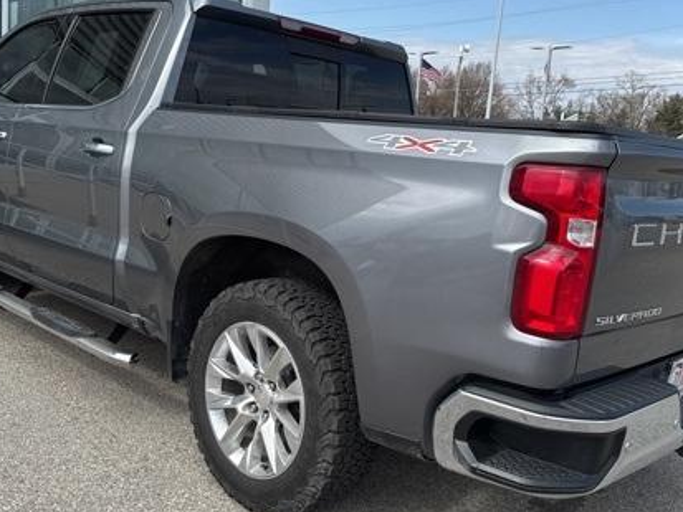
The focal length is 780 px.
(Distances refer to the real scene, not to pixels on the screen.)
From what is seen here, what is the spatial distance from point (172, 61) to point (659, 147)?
2027 millimetres

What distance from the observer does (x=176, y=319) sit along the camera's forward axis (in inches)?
124

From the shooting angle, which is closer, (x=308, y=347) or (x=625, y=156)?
(x=625, y=156)

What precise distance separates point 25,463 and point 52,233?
114cm

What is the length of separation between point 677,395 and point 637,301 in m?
0.33

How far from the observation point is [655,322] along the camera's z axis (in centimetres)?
249

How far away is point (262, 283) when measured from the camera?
2.79m

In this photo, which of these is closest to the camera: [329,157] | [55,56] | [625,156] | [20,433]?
[625,156]

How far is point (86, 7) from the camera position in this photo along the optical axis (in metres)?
3.92

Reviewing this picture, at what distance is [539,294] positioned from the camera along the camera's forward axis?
6.85 ft

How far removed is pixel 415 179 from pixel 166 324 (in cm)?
138

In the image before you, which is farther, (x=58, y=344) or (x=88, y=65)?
(x=58, y=344)

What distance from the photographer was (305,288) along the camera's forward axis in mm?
2714

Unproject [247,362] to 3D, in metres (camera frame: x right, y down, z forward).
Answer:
(-0.34, 0.39, 2.83)

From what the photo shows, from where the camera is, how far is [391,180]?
2.36m

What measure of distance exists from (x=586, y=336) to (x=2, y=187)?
3236 mm

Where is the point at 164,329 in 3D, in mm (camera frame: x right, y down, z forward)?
(-726, 302, 3207)

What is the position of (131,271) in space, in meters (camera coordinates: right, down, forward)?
(-0.88, 0.07, 3.30)

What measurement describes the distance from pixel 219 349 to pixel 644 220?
156cm

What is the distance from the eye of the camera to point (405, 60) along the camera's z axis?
14.9 ft

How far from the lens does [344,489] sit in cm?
268

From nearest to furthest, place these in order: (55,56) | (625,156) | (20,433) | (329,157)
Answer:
(625,156) → (329,157) → (20,433) → (55,56)

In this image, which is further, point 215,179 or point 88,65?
point 88,65
